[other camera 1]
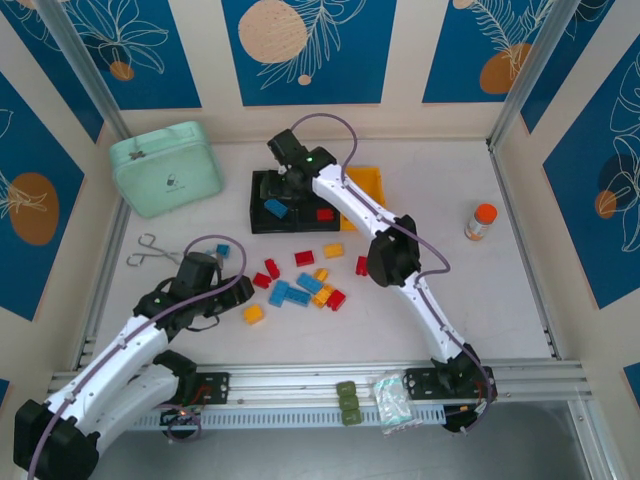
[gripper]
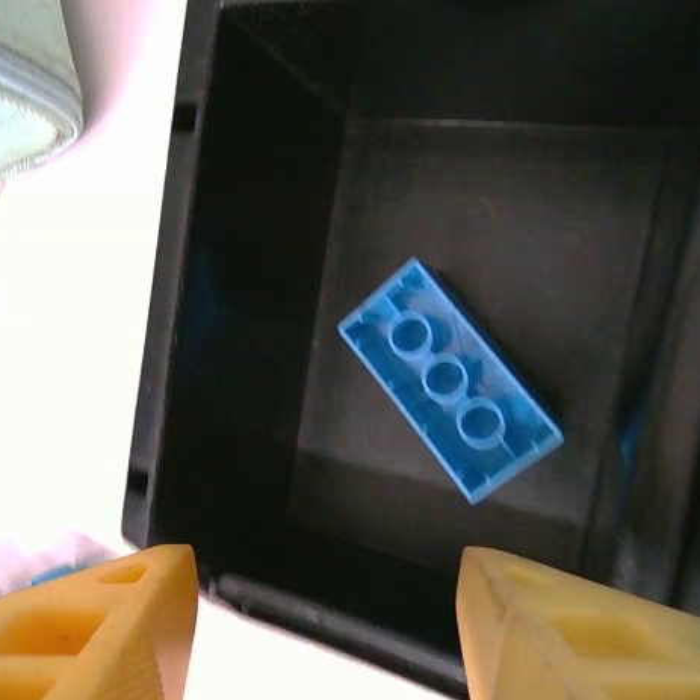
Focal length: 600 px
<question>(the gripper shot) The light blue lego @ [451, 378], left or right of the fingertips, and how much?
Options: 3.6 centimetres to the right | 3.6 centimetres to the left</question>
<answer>3.6 centimetres to the right</answer>
